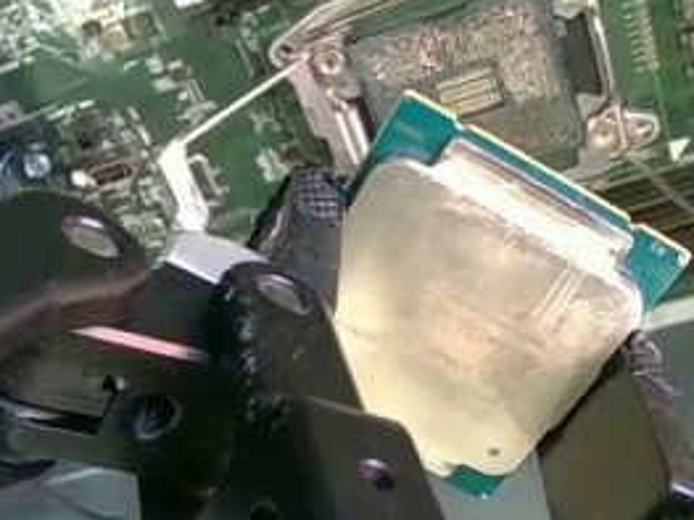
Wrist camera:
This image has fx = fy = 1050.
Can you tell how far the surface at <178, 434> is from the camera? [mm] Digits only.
108

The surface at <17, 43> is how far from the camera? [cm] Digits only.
31.8

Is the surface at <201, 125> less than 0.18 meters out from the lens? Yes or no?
No.

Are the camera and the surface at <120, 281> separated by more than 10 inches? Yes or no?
No.

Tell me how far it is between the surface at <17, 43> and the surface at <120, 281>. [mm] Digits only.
238

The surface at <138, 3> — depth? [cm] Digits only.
31.0

